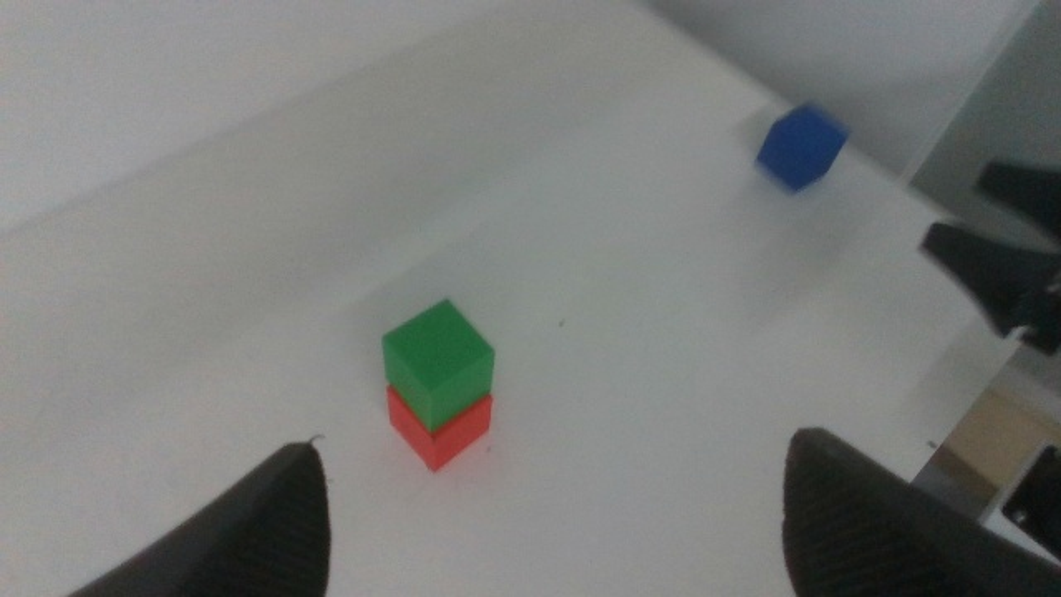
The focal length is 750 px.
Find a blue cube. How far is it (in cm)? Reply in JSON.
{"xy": [801, 145], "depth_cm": 67.8}
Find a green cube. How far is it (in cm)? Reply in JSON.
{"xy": [438, 352], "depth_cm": 43.6}
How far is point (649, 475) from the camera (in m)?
0.527
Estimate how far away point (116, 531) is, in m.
0.479
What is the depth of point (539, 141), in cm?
72.3
